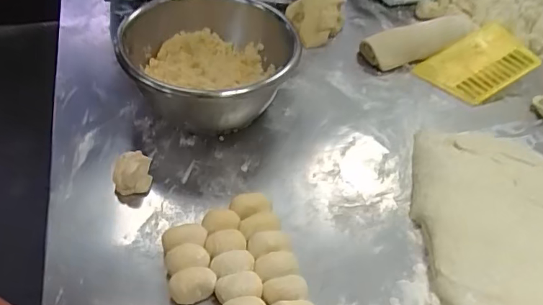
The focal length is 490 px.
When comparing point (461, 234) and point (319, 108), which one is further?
point (319, 108)

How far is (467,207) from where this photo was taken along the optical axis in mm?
592

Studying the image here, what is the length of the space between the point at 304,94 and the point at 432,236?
1.011ft

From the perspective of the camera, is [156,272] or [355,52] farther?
[355,52]

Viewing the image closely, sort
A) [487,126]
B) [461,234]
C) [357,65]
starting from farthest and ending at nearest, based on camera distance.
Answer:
[357,65] > [487,126] > [461,234]

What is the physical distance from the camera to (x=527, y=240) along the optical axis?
1.805 ft

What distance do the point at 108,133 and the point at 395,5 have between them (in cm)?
61.2

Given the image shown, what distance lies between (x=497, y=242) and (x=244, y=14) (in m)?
0.468

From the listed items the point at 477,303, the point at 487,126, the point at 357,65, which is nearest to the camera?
the point at 477,303

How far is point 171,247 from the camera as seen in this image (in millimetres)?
529

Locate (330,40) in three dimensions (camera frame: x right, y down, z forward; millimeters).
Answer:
(98, -192, 897)

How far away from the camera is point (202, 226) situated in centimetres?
55.3

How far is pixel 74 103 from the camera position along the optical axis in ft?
2.383

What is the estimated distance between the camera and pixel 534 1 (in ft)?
3.332

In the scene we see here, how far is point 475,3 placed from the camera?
97.6 centimetres

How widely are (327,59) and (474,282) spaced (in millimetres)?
464

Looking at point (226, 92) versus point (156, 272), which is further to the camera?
point (226, 92)

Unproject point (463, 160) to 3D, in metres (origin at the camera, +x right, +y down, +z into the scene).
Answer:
(0.243, 0.012, 0.661)

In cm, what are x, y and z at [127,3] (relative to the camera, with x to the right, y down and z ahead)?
(-27.3, -27.6, 92.5)

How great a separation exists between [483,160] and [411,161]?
86 millimetres

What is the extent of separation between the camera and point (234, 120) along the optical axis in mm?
675

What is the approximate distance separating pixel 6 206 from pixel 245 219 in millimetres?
1541

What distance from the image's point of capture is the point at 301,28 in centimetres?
88.1
